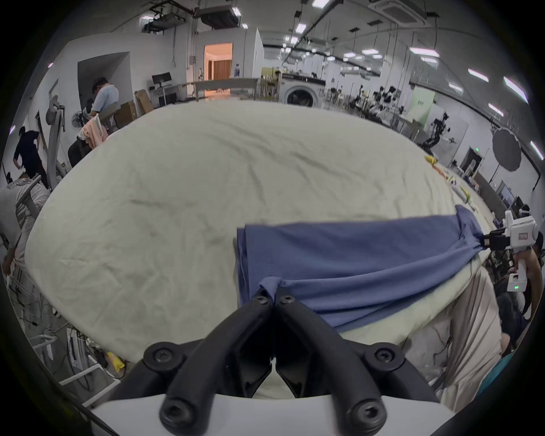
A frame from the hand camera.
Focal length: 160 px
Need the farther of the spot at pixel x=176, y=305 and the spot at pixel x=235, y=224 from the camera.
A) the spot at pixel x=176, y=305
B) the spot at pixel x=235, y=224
B
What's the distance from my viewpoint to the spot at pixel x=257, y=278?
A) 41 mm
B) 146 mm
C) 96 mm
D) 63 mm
B
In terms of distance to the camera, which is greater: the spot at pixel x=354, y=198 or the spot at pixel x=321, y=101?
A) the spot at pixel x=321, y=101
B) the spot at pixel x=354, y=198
A
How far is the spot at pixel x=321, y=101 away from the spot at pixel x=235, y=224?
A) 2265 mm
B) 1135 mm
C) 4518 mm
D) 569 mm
A
